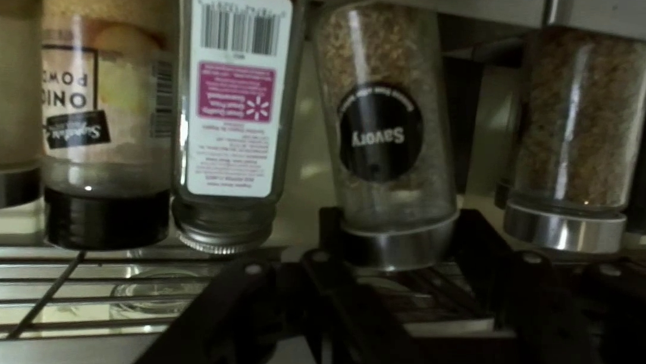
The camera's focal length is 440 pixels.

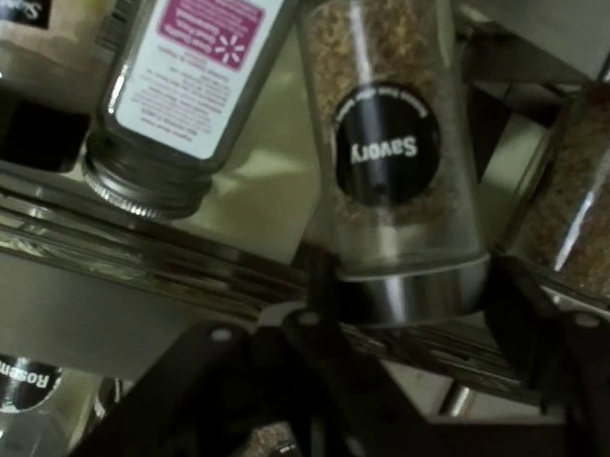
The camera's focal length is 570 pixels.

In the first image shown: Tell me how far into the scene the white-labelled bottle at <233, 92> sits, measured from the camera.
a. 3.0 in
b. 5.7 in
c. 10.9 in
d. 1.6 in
b.
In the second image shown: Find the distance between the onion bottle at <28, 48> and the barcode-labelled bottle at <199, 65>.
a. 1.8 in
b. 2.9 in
a.
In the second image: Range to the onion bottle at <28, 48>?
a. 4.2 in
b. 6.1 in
b.
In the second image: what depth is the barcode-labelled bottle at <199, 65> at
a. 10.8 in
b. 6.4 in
b.
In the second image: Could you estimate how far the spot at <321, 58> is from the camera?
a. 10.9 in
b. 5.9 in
b.
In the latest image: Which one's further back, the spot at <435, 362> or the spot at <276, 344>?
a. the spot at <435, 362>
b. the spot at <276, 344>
a.
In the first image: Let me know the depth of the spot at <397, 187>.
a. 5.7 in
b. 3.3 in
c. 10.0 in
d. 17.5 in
a.
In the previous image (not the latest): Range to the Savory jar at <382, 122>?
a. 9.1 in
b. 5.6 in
b.
